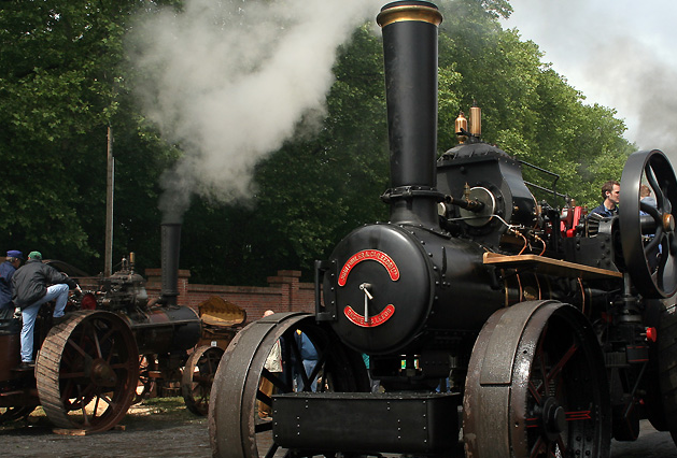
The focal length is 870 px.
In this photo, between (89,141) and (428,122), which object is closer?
(428,122)

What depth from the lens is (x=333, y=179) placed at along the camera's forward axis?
58.3 feet

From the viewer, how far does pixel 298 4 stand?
30.2 ft

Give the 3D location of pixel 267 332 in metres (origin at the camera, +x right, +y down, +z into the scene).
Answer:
(-0.35, 0.52, 4.34)

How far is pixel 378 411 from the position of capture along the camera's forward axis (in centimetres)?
387

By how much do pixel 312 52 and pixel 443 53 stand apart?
10.1 m

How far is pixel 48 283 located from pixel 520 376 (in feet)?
20.4

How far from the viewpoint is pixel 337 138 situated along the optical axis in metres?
17.1

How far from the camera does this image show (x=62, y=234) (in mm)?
14921

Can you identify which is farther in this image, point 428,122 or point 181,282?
point 181,282

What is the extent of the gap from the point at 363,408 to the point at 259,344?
2.17 ft

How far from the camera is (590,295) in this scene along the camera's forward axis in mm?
5312

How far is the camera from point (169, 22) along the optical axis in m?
14.5

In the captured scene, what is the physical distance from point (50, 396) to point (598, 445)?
5.58 m

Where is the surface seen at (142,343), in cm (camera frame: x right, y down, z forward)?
(-226, 133, 1011)

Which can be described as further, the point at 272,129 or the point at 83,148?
the point at 83,148

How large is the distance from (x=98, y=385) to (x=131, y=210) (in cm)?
915

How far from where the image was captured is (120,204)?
56.9 feet

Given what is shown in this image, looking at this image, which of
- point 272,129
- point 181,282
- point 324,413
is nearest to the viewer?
point 324,413

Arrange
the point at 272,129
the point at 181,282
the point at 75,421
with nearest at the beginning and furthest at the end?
the point at 75,421, the point at 272,129, the point at 181,282

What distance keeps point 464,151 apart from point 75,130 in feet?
37.0

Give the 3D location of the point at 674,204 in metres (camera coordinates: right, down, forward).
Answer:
(2.12, -0.15, 5.45)

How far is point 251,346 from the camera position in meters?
4.26
